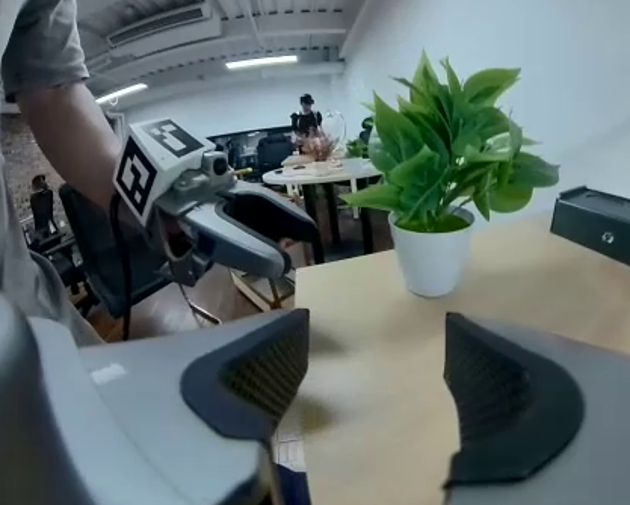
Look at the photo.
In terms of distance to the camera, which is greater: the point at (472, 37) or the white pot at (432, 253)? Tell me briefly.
The point at (472, 37).

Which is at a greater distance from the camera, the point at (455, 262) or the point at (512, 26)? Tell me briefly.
I'd go with the point at (512, 26).

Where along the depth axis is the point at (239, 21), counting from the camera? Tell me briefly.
221cm, roughly.

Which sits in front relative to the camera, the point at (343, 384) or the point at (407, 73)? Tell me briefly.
Pretty sure it's the point at (343, 384).

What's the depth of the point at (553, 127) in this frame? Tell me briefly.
That's 44cm.

